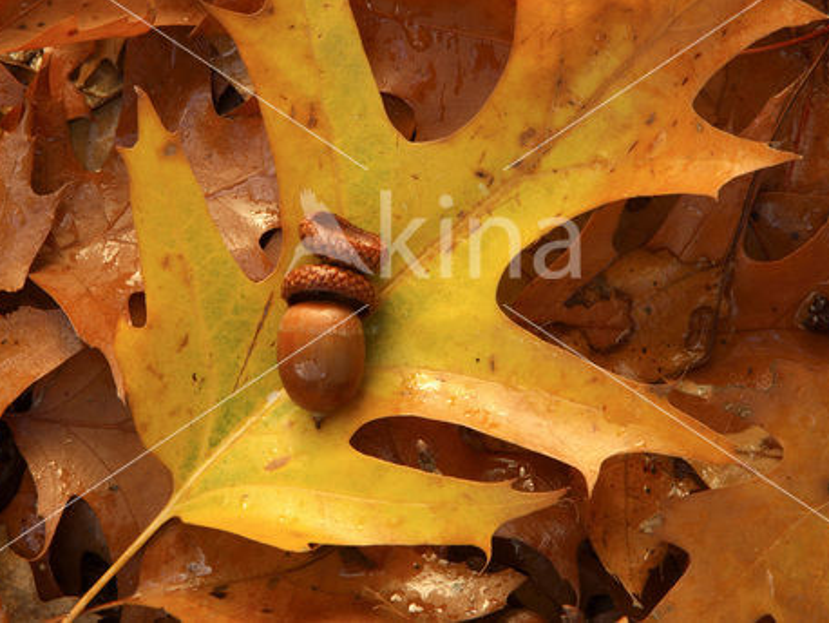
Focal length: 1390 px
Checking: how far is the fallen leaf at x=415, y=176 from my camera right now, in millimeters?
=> 208 mm
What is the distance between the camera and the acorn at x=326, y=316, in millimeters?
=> 199 mm
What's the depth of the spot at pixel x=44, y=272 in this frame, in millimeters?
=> 225 mm
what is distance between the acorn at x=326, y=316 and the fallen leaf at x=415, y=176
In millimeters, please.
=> 26 mm
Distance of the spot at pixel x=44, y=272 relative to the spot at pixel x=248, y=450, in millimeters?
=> 49 mm
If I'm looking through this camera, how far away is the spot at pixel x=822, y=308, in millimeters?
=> 225 mm
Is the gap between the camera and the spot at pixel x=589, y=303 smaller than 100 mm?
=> no
